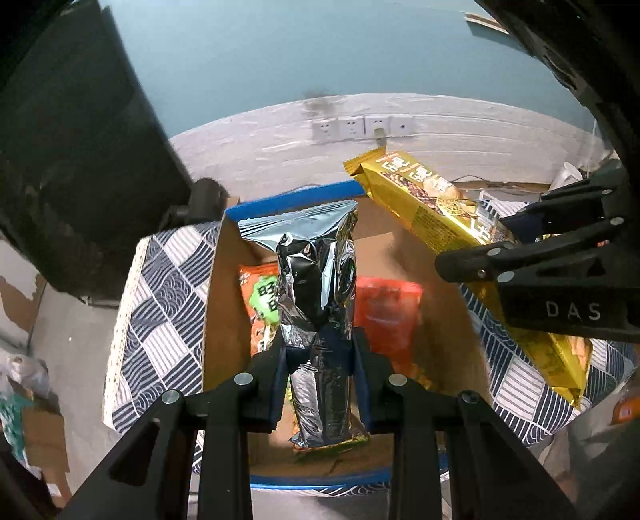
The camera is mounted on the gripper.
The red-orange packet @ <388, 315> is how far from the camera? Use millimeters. about 242 mm
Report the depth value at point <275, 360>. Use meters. about 0.090 m
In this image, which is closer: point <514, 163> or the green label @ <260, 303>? the green label @ <260, 303>
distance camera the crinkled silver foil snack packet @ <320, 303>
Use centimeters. about 8.8 cm
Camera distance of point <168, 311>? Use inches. about 13.9 in
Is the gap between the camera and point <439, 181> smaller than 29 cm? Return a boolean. true
